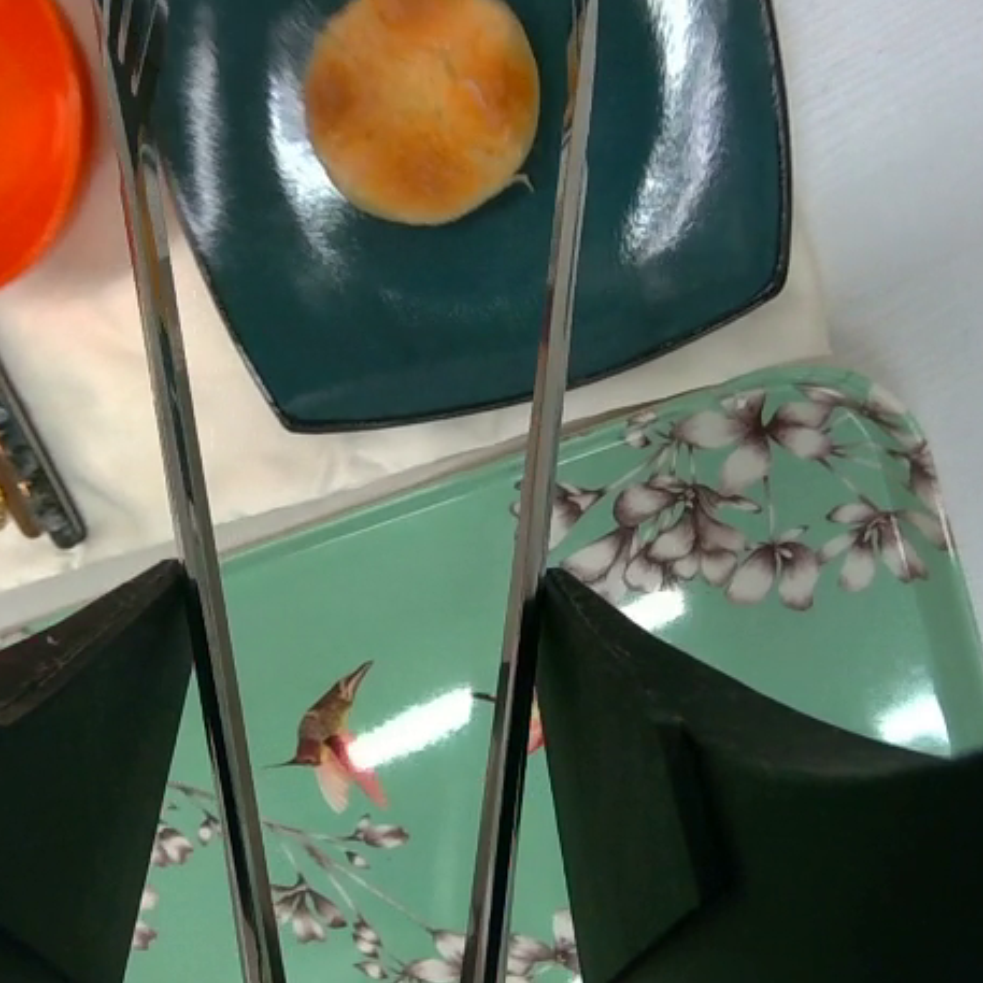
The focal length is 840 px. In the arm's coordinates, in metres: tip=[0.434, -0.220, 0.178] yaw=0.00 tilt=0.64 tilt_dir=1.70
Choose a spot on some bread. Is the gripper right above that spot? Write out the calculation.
Bread: at (422, 78)
Where the gripper would land: (416, 429)
Error right in the image ≈ 0.004 m
Error up in the image ≈ 0.103 m
Image right, in the arm's axes = (cos(yaw), sin(yaw)) = (cos(0.00), sin(0.00)) = (1.000, 0.000)
Image up, in the arm's axes = (-sin(yaw), cos(yaw)) = (0.000, 1.000)
Move = error right × image right + error up × image up = 0.004 × (1.000, 0.000) + 0.103 × (0.000, 1.000) = (0.004, 0.103) m
Goal = tip + move = (0.434, -0.220) + (0.004, 0.103) = (0.438, -0.117) m
Length of the move = √(0.004² + 0.103²) = 0.103 m
Lined up (within 0.02 m)? 0.103 ≥ 0.02, so no
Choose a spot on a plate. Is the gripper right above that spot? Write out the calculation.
Plate: at (760, 515)
Where the gripper would land: (416, 429)
Error right in the image ≈ 0.120 m
Error up in the image ≈ -0.030 m
Image right, in the arm's axes = (cos(yaw), sin(yaw)) = (cos(0.00), sin(0.00)) = (1.000, 0.000)
Image up, in the arm's axes = (-sin(yaw), cos(yaw)) = (0.000, 1.000)
Move = error right × image right + error up × image up = 0.120 × (1.000, 0.000) + (-0.030) × (0.000, 1.000) = (0.120, -0.030) m
Goal = tip + move = (0.434, -0.220) + (0.120, -0.030) = (0.554, -0.250) m
Length of the move = √(0.120² + (-0.030)²) = 0.124 m
Lined up (within 0.02 m)? 0.124 ≥ 0.02, so no
